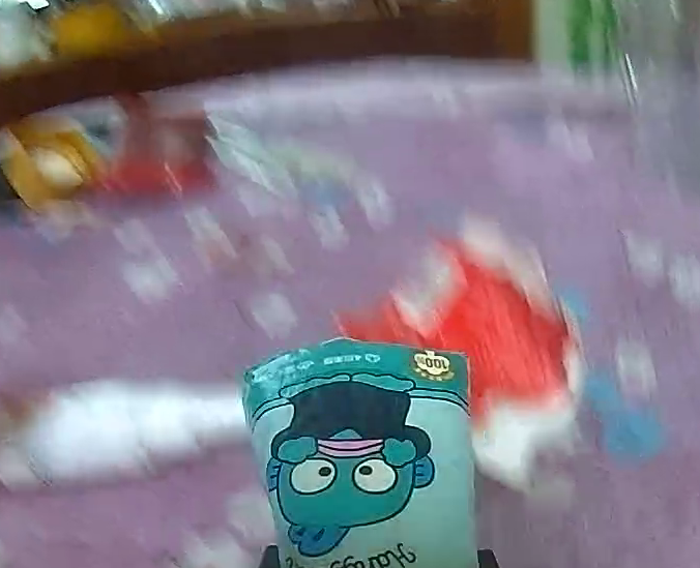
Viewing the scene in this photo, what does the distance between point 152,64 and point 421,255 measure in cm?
62.7

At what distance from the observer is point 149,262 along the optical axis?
1.162ft

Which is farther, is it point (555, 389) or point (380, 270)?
point (380, 270)

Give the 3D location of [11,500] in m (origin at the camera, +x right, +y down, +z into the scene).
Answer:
(-0.127, 0.075, 0.203)

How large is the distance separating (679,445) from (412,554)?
0.497ft

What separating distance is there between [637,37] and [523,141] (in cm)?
12.6

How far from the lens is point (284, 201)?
407 millimetres

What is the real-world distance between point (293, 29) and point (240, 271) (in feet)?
1.759

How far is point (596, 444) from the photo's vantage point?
20.6 cm

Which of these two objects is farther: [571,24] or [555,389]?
[571,24]

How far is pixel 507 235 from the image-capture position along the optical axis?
343mm

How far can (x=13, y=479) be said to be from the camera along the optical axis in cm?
19.7

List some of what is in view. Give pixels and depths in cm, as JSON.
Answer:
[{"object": "teal packet", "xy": [361, 494], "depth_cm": 9.9}]

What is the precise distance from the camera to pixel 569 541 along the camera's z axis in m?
0.170

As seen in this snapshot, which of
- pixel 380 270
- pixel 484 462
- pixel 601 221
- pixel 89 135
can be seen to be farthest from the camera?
pixel 89 135

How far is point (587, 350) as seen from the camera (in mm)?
252

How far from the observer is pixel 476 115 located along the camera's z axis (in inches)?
21.85

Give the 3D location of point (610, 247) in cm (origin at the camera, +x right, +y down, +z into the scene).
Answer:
(14.0, -2.3, 32.5)
